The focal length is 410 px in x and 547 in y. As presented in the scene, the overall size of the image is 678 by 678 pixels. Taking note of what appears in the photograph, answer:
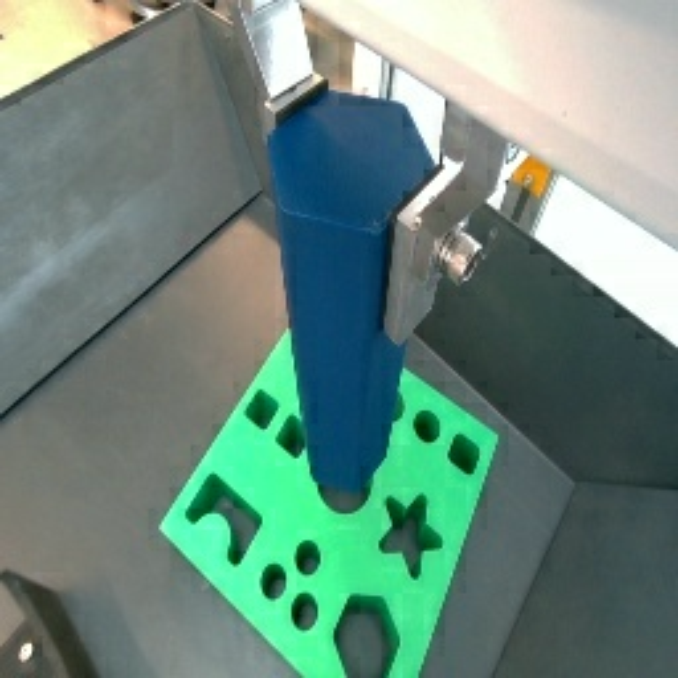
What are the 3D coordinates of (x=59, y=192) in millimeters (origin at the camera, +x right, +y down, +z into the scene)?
(-317, -129, 478)

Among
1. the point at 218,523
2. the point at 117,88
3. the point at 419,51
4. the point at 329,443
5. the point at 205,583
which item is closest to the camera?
the point at 419,51

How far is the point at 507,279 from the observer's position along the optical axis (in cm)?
39.8

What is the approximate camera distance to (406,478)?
15.15 inches

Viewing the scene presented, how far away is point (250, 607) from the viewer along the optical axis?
335 millimetres

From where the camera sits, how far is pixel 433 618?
33.5cm

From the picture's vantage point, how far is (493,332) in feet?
1.429

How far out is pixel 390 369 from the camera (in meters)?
0.166

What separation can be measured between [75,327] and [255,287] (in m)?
0.216

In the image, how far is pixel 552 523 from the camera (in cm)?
41.9

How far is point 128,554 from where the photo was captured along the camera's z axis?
397 millimetres

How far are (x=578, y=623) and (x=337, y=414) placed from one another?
0.310 metres

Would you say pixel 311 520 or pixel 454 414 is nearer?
pixel 311 520

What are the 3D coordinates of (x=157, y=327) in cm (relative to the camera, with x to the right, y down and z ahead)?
(-21.6, -1.1, 51.1)

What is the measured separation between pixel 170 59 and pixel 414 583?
552 mm

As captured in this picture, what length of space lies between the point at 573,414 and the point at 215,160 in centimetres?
50.1

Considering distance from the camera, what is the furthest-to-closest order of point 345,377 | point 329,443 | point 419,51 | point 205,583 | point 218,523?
point 205,583
point 218,523
point 329,443
point 345,377
point 419,51

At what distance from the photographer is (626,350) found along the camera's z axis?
34.7 cm

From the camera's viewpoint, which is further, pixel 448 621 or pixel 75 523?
pixel 75 523

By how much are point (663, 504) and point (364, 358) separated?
37.3 cm

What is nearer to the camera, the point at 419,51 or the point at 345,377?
the point at 419,51

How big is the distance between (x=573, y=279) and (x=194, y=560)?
37.1 centimetres

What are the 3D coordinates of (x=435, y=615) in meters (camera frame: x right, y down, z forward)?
(0.085, 0.170, 0.336)
